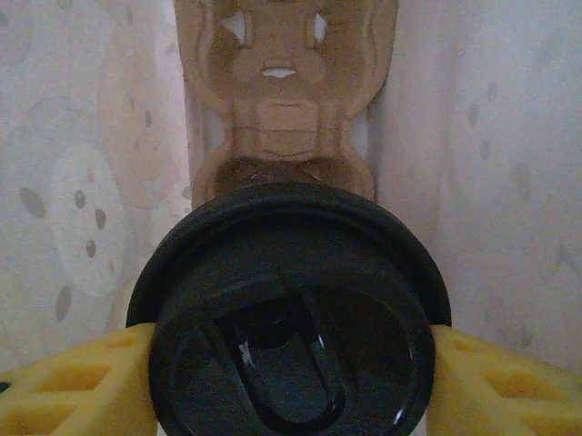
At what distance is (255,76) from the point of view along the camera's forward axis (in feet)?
0.68

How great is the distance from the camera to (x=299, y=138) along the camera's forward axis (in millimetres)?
197

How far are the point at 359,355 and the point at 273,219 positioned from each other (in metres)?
0.04

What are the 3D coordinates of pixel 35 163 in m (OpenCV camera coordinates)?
(-0.066, -0.014, 0.092)

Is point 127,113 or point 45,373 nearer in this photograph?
point 45,373

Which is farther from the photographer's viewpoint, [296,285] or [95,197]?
[95,197]

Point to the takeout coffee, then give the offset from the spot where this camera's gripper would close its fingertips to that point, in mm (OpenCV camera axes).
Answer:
(288, 317), offset (-1, -12, -18)

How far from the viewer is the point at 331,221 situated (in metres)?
0.09

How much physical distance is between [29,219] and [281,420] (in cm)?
7.9

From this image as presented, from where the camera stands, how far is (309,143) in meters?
0.20

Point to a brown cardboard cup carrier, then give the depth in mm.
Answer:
(286, 92), 198 mm

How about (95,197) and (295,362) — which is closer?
(295,362)

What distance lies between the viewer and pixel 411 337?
7.8cm

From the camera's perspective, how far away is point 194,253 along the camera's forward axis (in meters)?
0.09

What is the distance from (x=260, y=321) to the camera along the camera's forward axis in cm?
7.6

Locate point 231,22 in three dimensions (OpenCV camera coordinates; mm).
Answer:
(-31, -104, 188)

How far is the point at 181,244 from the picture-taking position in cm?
8.4

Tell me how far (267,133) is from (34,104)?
119 mm

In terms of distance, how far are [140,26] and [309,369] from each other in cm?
14.1
